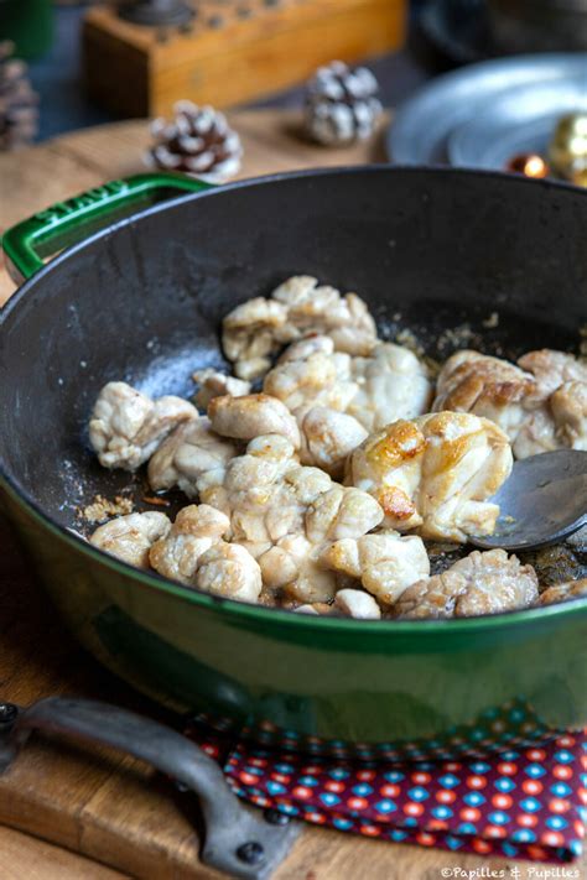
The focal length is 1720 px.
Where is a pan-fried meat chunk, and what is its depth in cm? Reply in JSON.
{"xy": [287, 515], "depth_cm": 66.9}
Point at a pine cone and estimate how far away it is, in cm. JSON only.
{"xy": [196, 144], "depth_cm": 91.5}
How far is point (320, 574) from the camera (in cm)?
66.0
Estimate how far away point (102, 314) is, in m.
0.762
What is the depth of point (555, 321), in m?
0.803
